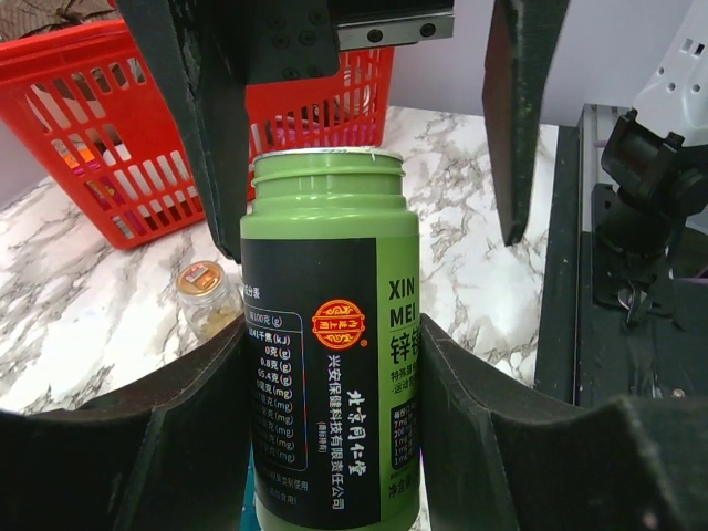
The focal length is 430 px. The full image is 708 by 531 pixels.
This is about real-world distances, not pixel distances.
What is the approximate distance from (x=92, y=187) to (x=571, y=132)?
2.119ft

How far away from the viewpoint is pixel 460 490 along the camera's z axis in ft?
0.257

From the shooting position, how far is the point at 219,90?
0.138 m

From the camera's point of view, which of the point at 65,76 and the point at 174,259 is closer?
the point at 65,76

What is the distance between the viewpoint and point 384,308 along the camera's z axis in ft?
0.344

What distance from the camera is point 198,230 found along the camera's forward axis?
0.538 metres

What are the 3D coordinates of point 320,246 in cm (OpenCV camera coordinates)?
(-0.8, -0.6, 10.0)

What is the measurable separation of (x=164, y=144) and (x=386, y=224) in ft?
1.363

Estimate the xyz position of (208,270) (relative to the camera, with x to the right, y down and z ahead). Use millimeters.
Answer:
(-122, 0, 356)

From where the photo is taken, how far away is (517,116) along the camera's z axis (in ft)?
0.387

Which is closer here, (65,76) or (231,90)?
(231,90)

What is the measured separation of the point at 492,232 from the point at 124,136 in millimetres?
403

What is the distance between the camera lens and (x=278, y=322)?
0.341 ft

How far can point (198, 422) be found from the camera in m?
0.087

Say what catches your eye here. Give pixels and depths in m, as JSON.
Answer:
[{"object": "green bottle", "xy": [331, 332], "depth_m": 0.101}, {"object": "basket", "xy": [65, 165], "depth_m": 0.406}]

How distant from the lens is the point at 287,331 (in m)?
0.103

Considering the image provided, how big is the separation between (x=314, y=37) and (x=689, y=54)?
0.324 m

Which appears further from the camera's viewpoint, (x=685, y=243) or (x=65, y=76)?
(x=685, y=243)
